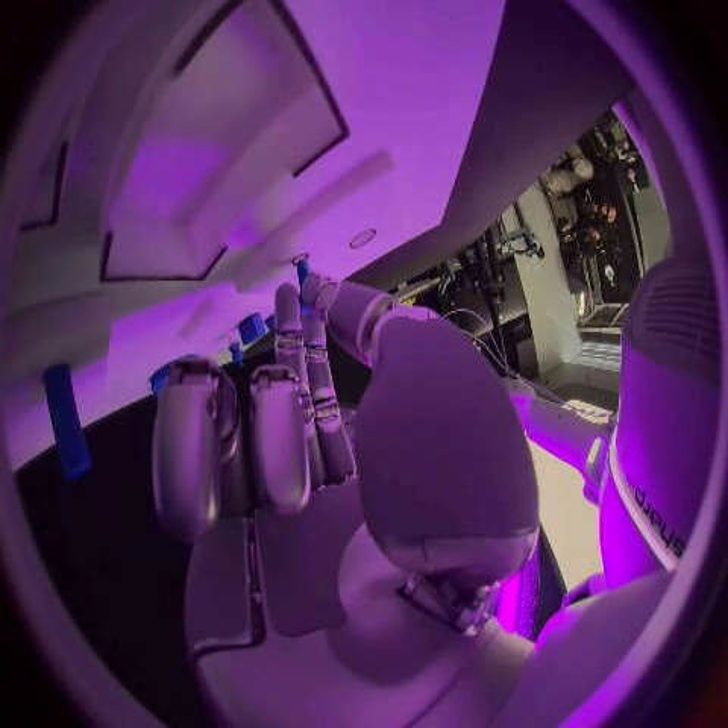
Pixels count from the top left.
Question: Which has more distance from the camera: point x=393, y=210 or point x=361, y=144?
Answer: point x=393, y=210

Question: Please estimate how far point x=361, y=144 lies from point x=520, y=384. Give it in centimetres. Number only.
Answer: 53.2

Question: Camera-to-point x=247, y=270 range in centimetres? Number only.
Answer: 10.9

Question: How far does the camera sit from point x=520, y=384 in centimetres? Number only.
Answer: 40.5

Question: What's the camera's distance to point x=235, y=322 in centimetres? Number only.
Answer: 16.4

